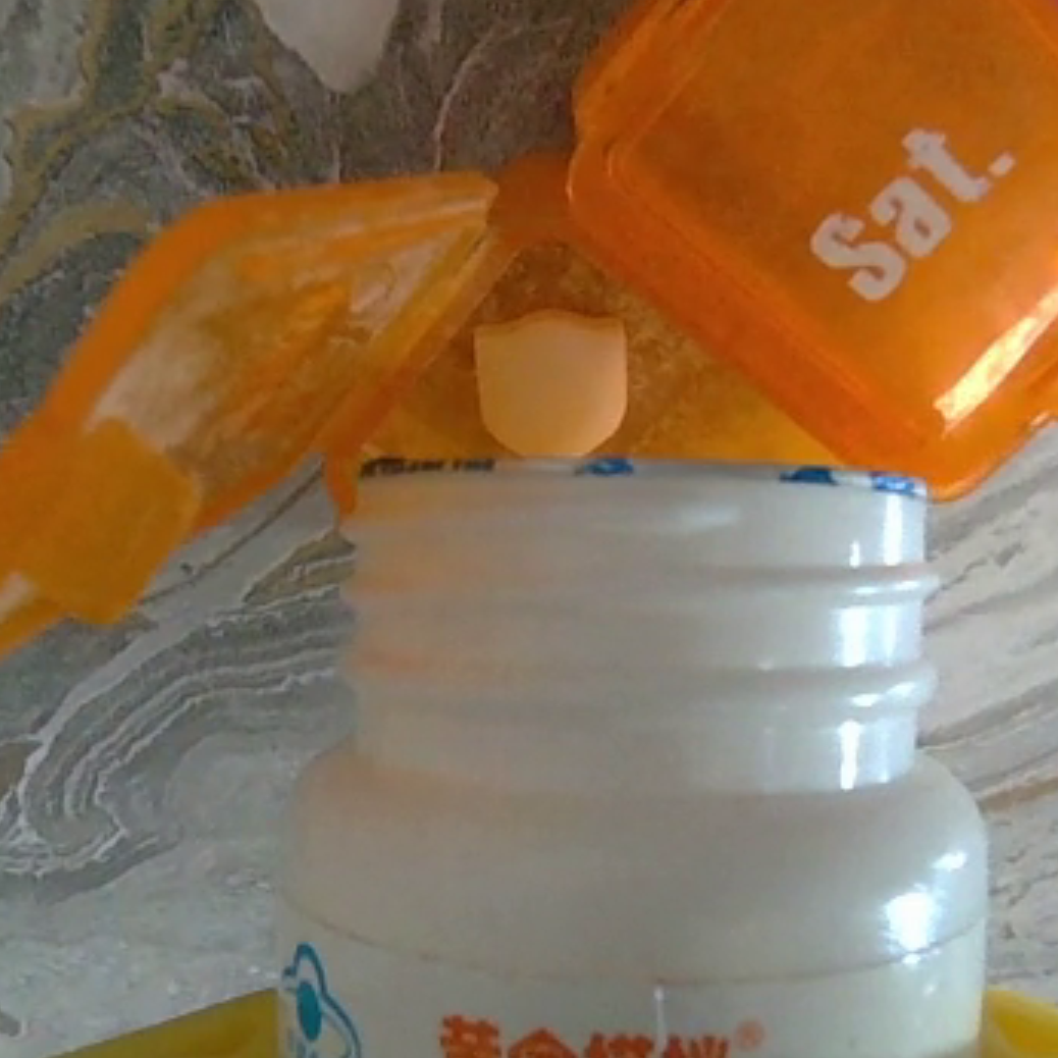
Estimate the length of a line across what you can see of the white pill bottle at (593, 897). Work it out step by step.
True span ~ 4.2 cm
Opposite edges: (282, 897), (986, 897)
Span in the image = 986 - 282 = 704 px
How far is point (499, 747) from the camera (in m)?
0.066
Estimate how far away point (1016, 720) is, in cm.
13.5
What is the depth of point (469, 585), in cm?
6.6
